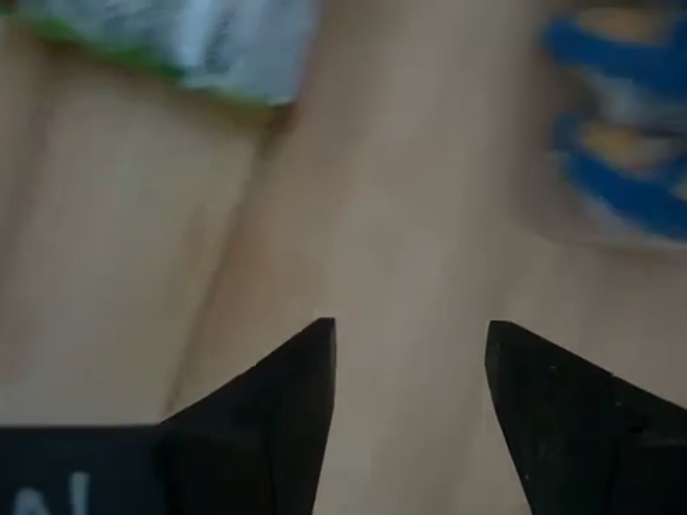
* **range to point (432, 374):** 21.4cm
* **depth offset point (570, 198) relative to point (339, 319):** 3.0cm
* **point (358, 418) camera distance:** 20.4cm
